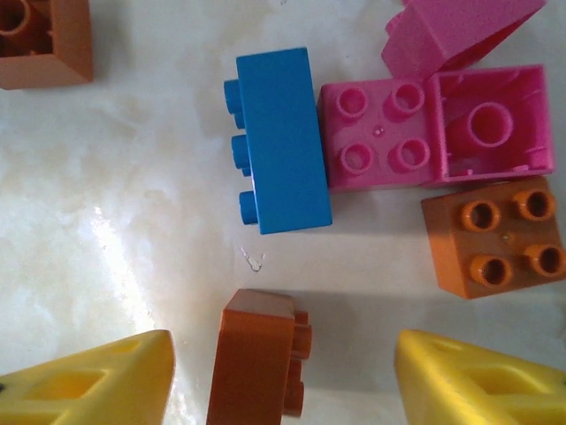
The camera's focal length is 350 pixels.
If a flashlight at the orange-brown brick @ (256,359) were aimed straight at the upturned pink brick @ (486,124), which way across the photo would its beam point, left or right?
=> Right.
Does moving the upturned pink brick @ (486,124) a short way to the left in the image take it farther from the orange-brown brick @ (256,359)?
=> No.
